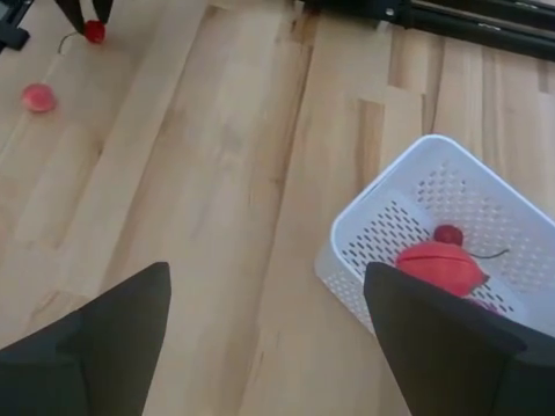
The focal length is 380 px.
**In the wrist camera image, what side-to-side and up-down translation aligns the tool tip with the basket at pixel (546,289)?
a. 0.251 m to the right, 0.118 m down
b. 0.251 m to the right, 0.118 m up
c. 0.251 m to the left, 0.118 m down
d. 0.251 m to the left, 0.118 m up**
a

**Compute the distance along the gripper's forward axis from the finger tips to the basket.
a. 0.396 m
b. 0.177 m
c. 0.265 m
d. 0.593 m**
b

**sideways offset the red fruit at pixel (447,234) vs gripper
a. 0.183 m to the left
b. 0.183 m to the right**
b

**The red fruit at pixel (447,234): still ahead of the fingertips after they advance 0.1 m in the direction they face?
a. No
b. Yes**
b

